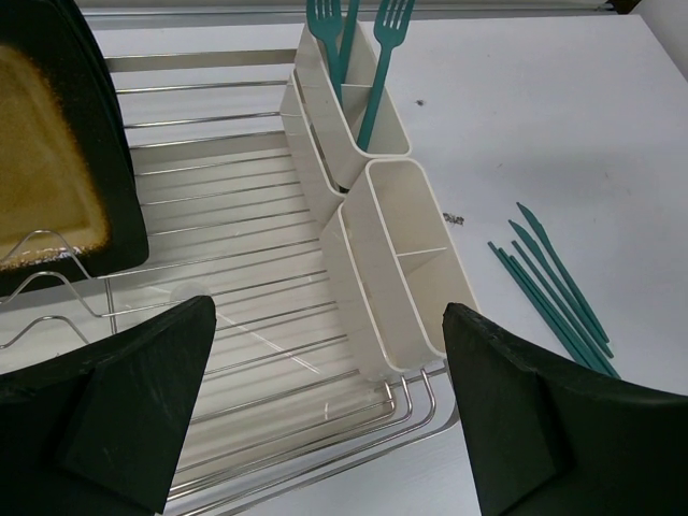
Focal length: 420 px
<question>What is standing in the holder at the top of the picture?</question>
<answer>Teal forks are standing in the holder there.</answer>
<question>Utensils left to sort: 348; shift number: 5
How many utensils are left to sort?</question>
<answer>348 utensils</answer>
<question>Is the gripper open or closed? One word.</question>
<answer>Open</answer>
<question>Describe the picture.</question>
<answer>A gripper is above a metal dish rack with dark plates and white utensil holders, with teal utensils in one holder and more lying on the white surface to the right.</answer>
<question>Ignoring left-right and up-down, how far ahead of the fingers along the gripper's axis is the yellow-and-black plate at 43,161?</question>
<answer>11.1 cm</answer>
<question>Does the yellow-and-black plate at 43,161 lie left or right of the jaws?</question>
<answer>left</answer>
